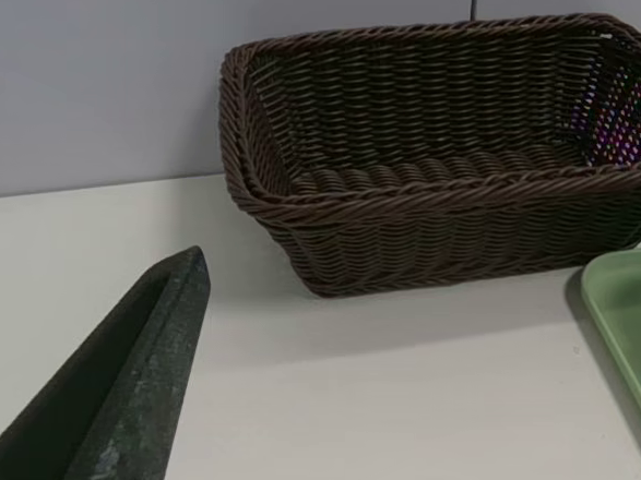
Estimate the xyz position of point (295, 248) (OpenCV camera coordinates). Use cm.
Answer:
(-1.3, 0.5, 41.4)

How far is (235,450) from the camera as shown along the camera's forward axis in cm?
37.5

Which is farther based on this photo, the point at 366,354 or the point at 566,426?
the point at 366,354

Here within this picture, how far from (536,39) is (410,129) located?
0.115 metres

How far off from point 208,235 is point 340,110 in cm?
13.4

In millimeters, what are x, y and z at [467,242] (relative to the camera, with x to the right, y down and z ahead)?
(90, 2, 419)

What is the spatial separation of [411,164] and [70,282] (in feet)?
0.856

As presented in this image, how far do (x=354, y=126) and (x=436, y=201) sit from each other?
19.0 centimetres

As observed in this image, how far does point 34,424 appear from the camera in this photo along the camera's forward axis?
0.273 feet

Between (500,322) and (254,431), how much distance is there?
0.161 metres

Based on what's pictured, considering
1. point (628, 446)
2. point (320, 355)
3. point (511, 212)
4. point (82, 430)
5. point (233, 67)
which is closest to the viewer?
point (82, 430)

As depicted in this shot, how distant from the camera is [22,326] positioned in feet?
1.530

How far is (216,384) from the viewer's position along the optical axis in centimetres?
41.1

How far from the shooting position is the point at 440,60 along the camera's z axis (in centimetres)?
52.0

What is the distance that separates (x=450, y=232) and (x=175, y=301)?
317 mm

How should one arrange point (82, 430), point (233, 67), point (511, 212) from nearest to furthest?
point (82, 430), point (511, 212), point (233, 67)

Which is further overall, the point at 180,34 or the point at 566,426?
the point at 180,34

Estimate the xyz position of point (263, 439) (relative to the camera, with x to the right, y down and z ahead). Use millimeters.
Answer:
(-29, 107, 379)

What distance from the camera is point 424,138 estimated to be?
1.810 feet

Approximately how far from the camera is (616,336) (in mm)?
402

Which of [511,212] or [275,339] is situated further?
[275,339]

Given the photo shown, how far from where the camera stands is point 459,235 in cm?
41.1

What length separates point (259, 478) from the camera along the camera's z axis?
1.180 feet
